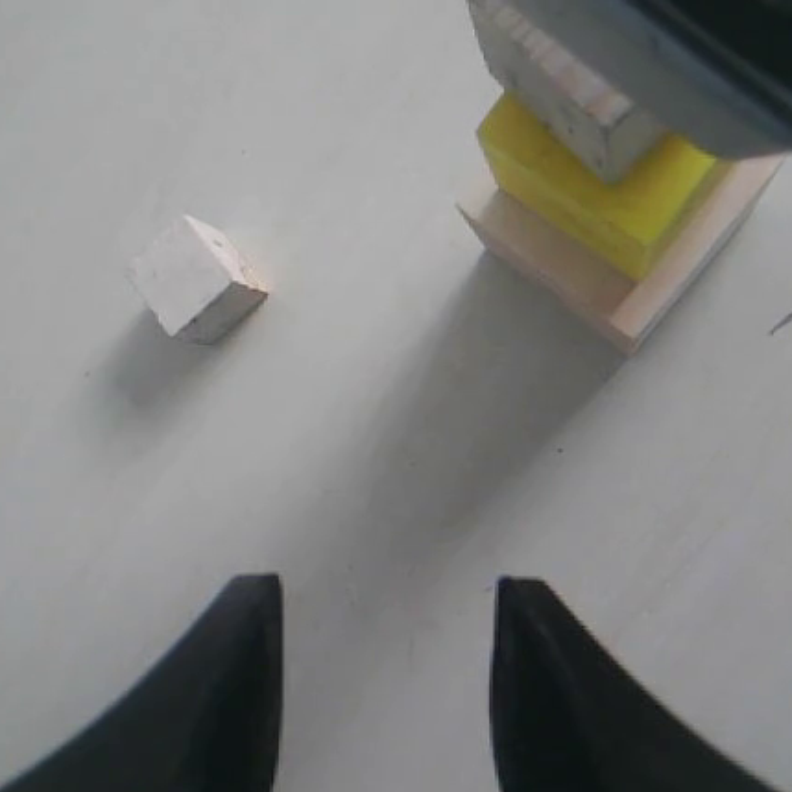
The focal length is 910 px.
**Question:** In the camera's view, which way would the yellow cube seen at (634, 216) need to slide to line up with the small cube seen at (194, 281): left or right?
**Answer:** left

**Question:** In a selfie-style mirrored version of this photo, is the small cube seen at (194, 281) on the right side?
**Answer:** yes

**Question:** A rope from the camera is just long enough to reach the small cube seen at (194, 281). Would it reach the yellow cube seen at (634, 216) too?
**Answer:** yes

